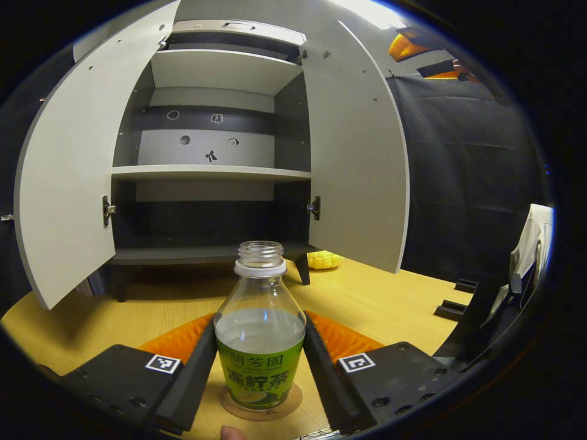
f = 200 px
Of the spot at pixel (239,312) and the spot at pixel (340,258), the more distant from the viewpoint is the spot at pixel (340,258).
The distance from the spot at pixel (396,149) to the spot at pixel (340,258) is 46 centimeters.
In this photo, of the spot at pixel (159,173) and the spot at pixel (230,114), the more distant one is the spot at pixel (230,114).
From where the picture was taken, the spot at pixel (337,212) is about 40 centimeters away.
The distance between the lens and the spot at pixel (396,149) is 27 centimeters.
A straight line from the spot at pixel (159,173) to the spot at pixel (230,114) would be 44 centimeters long.
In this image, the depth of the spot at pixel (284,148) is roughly 63 centimeters.
